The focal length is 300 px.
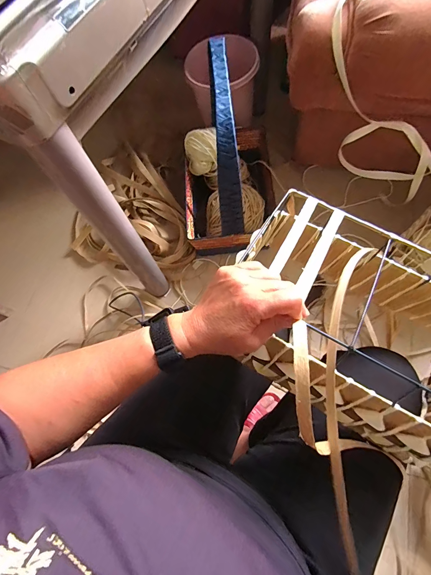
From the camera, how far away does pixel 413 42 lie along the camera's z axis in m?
0.59

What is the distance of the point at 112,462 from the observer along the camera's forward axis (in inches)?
9.45

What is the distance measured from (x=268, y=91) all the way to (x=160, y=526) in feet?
4.59

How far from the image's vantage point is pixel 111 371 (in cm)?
30.5

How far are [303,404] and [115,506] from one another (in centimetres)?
17.4

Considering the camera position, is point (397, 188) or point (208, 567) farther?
point (397, 188)

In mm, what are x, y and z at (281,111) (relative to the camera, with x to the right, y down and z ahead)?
(276, -732, 1252)

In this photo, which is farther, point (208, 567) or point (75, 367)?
point (75, 367)

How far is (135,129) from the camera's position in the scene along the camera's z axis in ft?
4.36

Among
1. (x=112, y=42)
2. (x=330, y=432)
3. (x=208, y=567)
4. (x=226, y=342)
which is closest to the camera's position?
(x=208, y=567)

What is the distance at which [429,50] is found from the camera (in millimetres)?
597

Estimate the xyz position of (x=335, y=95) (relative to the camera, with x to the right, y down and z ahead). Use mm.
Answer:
(306, -490, 765)

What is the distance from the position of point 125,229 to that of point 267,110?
0.94 meters

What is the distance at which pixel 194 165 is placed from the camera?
99.0 cm

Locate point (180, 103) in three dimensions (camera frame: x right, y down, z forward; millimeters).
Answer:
(-148, -775, 1268)

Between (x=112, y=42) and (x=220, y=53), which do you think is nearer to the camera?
(x=112, y=42)

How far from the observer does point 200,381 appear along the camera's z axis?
464mm

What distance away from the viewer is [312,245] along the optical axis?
912 millimetres

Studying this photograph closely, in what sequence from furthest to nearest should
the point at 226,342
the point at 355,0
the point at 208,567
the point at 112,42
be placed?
the point at 355,0 > the point at 112,42 > the point at 226,342 > the point at 208,567

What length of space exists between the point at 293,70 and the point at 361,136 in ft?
0.76

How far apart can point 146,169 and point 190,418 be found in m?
0.94

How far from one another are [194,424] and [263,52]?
125.1 centimetres

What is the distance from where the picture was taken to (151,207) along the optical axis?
41.72 inches
